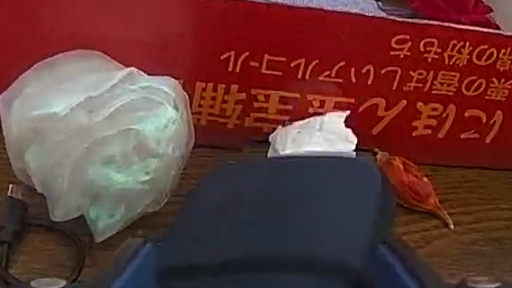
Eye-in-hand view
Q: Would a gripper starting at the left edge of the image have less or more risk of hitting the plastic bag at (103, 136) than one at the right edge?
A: More
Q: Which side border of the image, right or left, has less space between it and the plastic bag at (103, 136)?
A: Left
